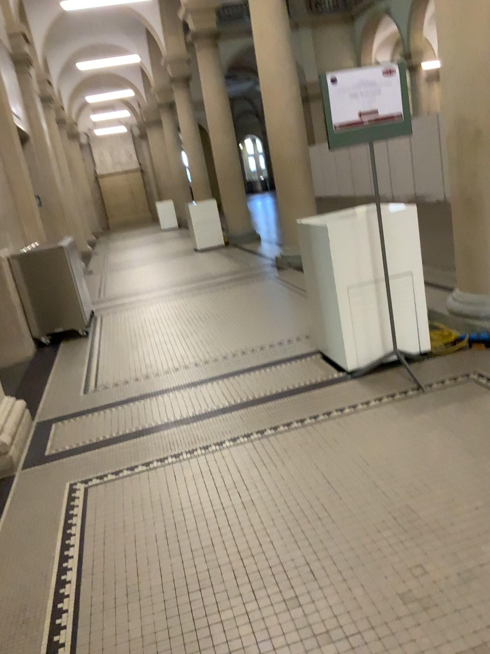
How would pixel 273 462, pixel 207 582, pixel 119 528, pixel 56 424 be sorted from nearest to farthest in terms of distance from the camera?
pixel 207 582 < pixel 119 528 < pixel 273 462 < pixel 56 424

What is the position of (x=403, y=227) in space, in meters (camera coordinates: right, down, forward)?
(1.00, -0.62, 3.47)

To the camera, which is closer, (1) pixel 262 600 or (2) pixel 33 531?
(1) pixel 262 600

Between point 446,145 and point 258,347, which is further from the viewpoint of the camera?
point 258,347

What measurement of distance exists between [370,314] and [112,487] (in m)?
1.90

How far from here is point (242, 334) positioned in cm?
477

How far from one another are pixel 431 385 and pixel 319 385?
26.8 inches

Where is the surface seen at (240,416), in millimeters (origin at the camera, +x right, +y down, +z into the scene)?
(-36, 546, 3268)

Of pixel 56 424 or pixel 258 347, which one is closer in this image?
pixel 56 424

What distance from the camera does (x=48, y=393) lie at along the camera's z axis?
420 centimetres

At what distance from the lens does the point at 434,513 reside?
2104 millimetres

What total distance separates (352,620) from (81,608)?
0.97 meters

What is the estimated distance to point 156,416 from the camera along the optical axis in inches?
137

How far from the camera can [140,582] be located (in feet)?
6.67

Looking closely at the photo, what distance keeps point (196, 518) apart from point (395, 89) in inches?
98.3

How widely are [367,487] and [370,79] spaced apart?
2163mm

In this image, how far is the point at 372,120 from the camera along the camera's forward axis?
3.06 m

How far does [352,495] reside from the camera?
7.56 feet

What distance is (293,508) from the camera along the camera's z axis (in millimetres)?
2299

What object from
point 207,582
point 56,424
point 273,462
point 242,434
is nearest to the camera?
point 207,582

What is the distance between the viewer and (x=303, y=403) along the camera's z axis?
3.26 metres

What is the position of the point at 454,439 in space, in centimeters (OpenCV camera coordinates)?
(98, 54, 257)

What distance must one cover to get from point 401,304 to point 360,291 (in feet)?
1.03
